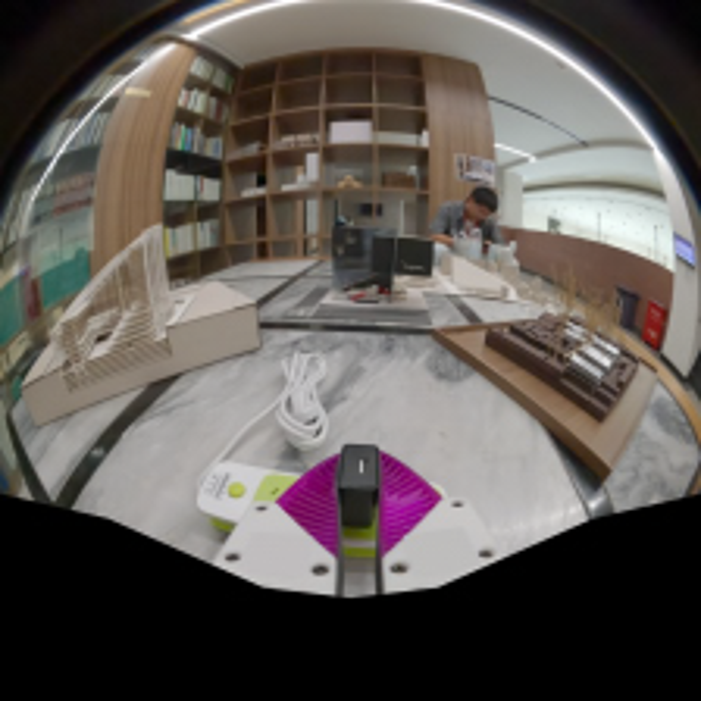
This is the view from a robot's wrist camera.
- Figure out the depth difference between the spot at pixel [320, 204] and the closer pale desk near [189, 424]
I need it in cm.
- 235.1 centimetres
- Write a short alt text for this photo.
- A gripper holds a small black object above a marble-patterned table in a room lined with bookshelves.
- The spot at pixel [305, 536] from the pale desk near [189, 424], distance? I need it in cm.
- 28.8 centimetres
- What is the distance between the camera and the spot at pixel [546, 198]? I need it in cm.
- 491.2 centimetres
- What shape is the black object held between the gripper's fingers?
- It is a small rectangular block.
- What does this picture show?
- It is a fisheye view of a gripper with purple fingers over a grey marble-patterned table with architectural-looking models on it, with shelves and a person in the background.
